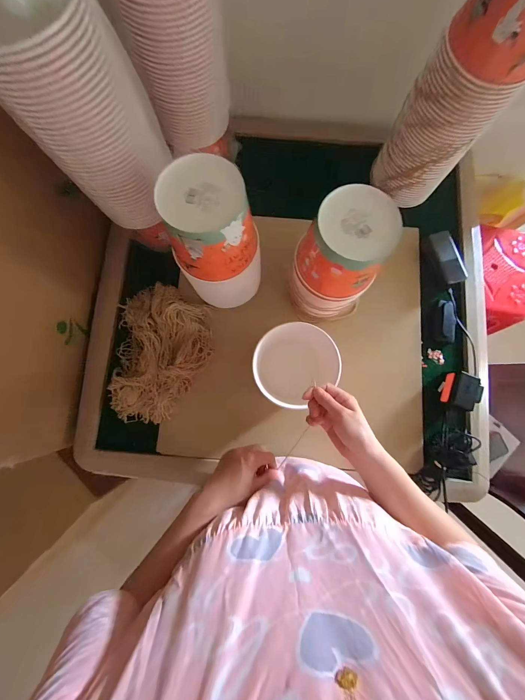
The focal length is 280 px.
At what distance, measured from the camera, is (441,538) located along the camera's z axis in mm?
353

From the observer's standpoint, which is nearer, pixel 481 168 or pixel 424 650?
pixel 424 650

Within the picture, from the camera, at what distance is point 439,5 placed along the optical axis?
550 millimetres

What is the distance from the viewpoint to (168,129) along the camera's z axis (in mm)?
525

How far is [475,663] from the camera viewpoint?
0.659 ft

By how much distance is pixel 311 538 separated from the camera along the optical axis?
12.24 inches

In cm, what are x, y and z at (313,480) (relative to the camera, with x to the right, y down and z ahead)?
(7.6, 19.2, 42.4)

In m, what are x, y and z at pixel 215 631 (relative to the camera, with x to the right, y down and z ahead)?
(-0.037, 0.218, 0.226)

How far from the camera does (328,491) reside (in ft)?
1.297

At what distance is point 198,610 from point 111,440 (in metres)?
0.484

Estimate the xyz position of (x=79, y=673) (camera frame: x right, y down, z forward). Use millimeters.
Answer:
(-143, 251, 229)

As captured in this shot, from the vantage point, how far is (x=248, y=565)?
0.909 feet

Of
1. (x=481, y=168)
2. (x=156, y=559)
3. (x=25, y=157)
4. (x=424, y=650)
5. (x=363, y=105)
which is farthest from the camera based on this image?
(x=481, y=168)

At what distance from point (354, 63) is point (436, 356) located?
0.758m

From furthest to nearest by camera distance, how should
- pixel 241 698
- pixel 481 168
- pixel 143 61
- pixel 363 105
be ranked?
pixel 481 168 → pixel 363 105 → pixel 143 61 → pixel 241 698

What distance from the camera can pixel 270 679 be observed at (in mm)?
198

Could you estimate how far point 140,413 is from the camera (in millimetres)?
624

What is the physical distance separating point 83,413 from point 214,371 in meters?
0.311

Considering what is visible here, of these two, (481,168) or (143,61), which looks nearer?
(143,61)

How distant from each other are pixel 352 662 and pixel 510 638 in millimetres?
119

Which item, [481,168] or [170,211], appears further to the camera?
[481,168]

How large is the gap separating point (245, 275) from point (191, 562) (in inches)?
19.90

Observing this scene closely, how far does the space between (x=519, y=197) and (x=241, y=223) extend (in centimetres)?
115.8
